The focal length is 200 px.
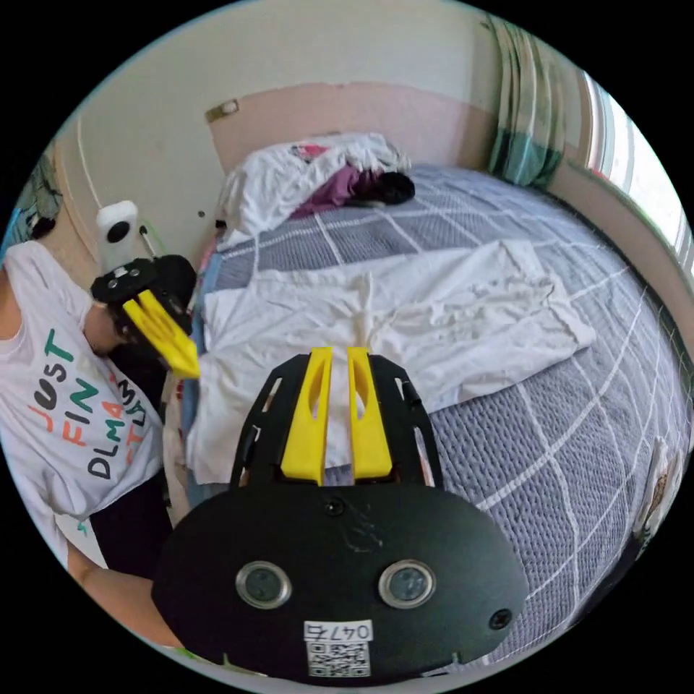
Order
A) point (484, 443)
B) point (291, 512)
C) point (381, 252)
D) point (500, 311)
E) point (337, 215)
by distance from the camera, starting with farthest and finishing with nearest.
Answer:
point (337, 215)
point (381, 252)
point (500, 311)
point (484, 443)
point (291, 512)

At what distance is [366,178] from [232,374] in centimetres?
56.0

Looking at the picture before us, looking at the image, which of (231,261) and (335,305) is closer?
(335,305)

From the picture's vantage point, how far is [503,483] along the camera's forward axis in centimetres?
14.1

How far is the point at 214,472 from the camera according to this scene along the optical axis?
15.5 centimetres

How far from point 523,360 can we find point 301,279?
0.314 metres

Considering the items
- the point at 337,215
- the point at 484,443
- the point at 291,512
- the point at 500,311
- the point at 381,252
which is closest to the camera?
the point at 291,512

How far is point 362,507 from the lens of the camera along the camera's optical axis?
4.4cm

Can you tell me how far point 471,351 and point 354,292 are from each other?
0.160 metres

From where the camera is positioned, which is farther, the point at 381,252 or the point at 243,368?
the point at 381,252

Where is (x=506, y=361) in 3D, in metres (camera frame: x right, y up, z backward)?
(0.179, -0.012, -0.191)

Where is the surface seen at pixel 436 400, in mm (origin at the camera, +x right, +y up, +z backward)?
(84, -47, -183)

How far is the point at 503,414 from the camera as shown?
0.177 m

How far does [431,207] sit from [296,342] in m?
0.493

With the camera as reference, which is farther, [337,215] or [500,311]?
[337,215]

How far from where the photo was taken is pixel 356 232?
0.361m

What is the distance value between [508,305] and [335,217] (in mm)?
388

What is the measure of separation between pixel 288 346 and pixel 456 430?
19.2 cm

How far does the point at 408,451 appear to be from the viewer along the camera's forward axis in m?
0.064

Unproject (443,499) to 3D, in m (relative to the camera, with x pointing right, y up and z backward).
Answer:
(0.027, -0.042, -0.045)

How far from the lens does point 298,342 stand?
8.31 inches

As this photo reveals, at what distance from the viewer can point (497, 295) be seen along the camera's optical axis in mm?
237

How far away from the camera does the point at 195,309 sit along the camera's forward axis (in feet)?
0.921
